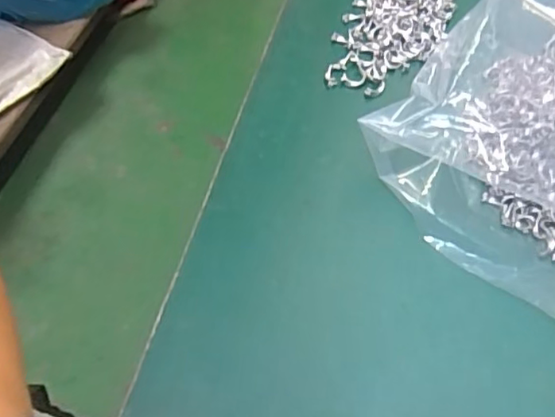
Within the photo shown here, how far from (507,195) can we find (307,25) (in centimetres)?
22.3

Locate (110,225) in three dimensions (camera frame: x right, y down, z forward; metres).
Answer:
(-0.316, 0.024, 1.263)

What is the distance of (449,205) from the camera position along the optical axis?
41.3cm

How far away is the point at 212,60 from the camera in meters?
1.39

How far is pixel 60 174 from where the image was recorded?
4.393ft

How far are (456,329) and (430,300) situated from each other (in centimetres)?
2.3

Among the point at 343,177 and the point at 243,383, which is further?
the point at 343,177

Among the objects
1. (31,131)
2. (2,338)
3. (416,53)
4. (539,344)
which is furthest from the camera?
(31,131)

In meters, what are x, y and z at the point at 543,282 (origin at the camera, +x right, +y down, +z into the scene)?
(0.175, 0.049, 0.390)

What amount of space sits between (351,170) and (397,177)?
0.111ft

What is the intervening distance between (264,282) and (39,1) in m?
1.02

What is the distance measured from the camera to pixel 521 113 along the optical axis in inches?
16.69

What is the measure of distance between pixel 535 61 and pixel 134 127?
103.3 centimetres

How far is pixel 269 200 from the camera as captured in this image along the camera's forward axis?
427mm

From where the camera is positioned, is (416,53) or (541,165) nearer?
(541,165)

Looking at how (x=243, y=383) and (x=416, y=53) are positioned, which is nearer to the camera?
(x=243, y=383)

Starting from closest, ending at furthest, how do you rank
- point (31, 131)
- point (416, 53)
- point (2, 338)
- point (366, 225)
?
1. point (2, 338)
2. point (366, 225)
3. point (416, 53)
4. point (31, 131)

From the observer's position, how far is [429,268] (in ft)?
1.30

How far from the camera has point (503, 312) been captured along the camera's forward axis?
38.3 cm

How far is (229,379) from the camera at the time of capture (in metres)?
0.38

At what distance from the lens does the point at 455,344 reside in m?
0.38

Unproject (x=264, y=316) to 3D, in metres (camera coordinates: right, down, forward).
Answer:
(-0.006, 0.064, 0.393)

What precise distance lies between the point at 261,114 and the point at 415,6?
0.17 m
